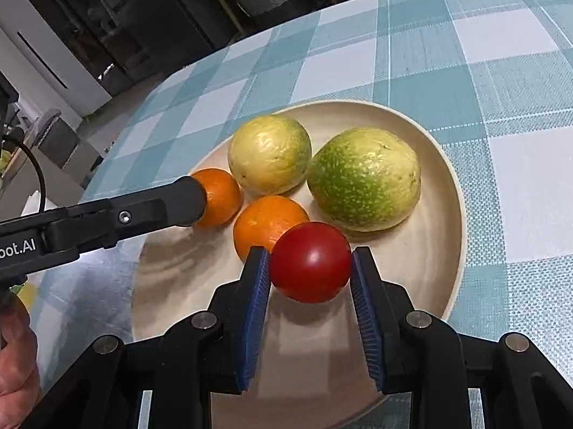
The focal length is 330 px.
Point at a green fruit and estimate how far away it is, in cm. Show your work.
Position in the image: (363, 178)
Edges: (319, 208), (415, 151)
Size in the image = sqrt((415 - 319)^2 + (208 - 151)^2) = 112 px
Actual size: about 5.2 cm
Depth = focal length * actual size / size in the image = 330 * 5.2 / 112 = 15.3 cm
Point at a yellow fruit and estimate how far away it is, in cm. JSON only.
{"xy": [270, 155], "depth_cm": 18.5}
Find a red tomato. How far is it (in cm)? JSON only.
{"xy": [311, 263], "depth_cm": 11.9}
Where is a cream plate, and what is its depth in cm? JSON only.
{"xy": [447, 181], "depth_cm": 14.4}
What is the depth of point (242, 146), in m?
0.188
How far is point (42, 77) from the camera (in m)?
2.526
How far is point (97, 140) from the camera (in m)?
2.445
